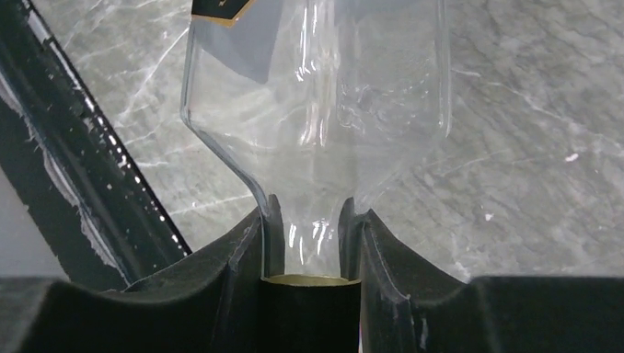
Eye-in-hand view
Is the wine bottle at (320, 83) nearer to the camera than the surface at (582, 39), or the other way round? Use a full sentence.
Between the surface at (582, 39) and the wine bottle at (320, 83), the one that comes first in depth is the wine bottle at (320, 83).
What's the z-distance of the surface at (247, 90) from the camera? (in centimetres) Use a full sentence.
In this image, the depth of the surface at (247, 90) is roughly 12.2 cm.
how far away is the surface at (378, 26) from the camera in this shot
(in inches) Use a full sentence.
The distance between the lens and the surface at (378, 26) is 4.7 in.
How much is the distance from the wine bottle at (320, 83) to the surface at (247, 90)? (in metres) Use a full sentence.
Between the wine bottle at (320, 83) and the surface at (247, 90), the distance is 0.024 m.
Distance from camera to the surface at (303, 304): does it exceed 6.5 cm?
yes
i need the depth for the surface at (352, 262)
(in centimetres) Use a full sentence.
The surface at (352, 262) lies at roughly 12.1 cm from the camera.
